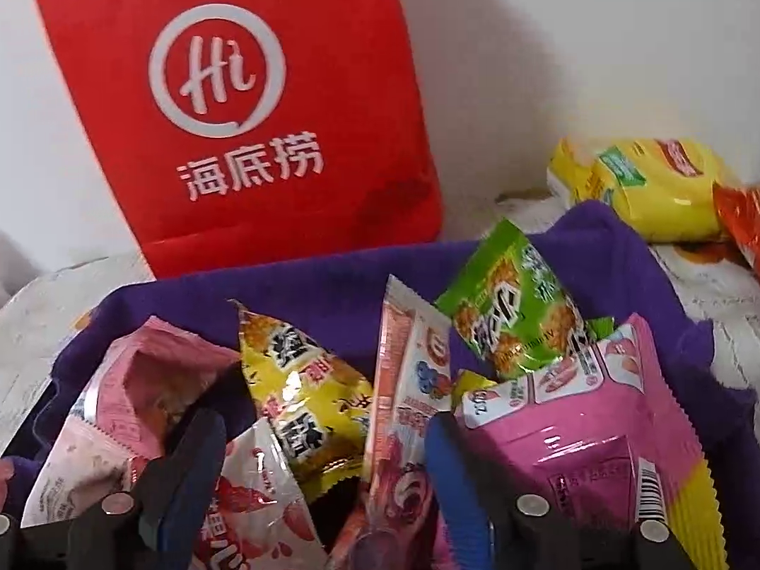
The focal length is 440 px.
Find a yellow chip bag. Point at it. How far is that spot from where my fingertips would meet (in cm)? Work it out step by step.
Where the fingertips would meet: at (328, 428), depth ≈ 12.9 cm
Yellow chip bag: at (310, 396), depth ≈ 15.3 cm
Ahead = object depth - fingertip depth = 15.3 - 12.9 = 2.4 cm
Right of the fingertips ≈ -0.6 cm
Down from the fingertips ≈ -0.5 cm
Total distance = √(ahead² + right² + down²) = √(2.4² + (-0.6)² + (-0.5)²) = 2.5 cm
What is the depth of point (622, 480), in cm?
8.1
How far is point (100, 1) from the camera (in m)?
0.192
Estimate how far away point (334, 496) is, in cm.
14.6
